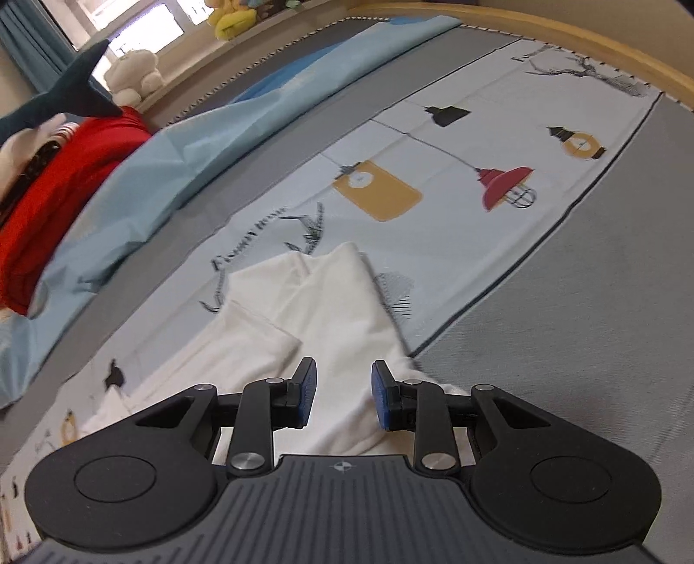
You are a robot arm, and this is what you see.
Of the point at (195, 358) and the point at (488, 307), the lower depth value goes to the point at (488, 307).
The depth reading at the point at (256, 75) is 81.9 cm.
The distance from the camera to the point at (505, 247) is 26.4 cm.
